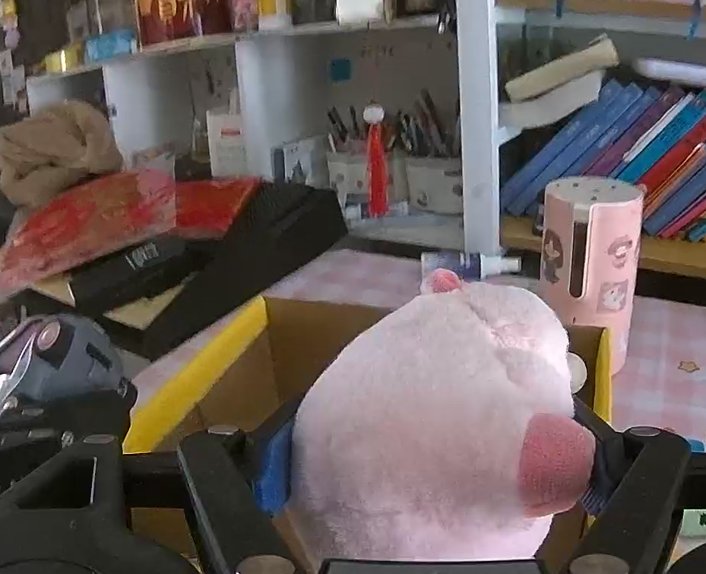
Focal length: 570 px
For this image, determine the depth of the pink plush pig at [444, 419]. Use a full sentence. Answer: The pink plush pig at [444, 419] appears at a camera distance of 10.0 cm.
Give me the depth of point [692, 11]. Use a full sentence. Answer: Measured from the camera, point [692, 11] is 44.5 cm away.
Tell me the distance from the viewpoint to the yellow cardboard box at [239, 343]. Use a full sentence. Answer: The yellow cardboard box at [239, 343] is at a depth of 37.1 cm.
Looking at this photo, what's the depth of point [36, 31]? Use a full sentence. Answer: Seen from the camera, point [36, 31] lies at a depth of 151.4 cm.
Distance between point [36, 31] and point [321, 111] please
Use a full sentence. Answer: distance from point [36, 31] to point [321, 111] is roughly 123.0 cm
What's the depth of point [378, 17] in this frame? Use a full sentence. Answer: The depth of point [378, 17] is 58.2 cm.
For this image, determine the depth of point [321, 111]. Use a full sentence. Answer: From the viewpoint of this photo, point [321, 111] is 100.8 cm away.
